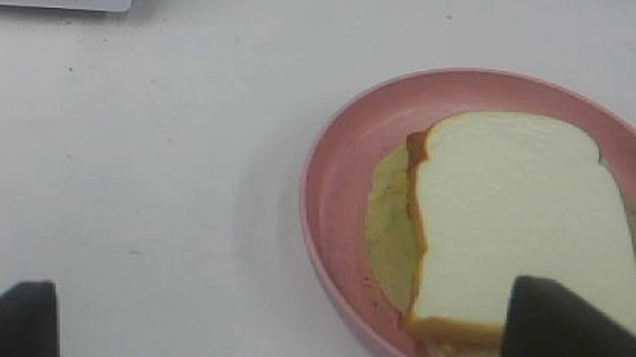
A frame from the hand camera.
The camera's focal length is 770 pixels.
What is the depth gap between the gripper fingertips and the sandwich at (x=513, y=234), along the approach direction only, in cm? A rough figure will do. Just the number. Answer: 22
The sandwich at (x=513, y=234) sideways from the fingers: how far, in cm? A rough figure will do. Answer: right: 12
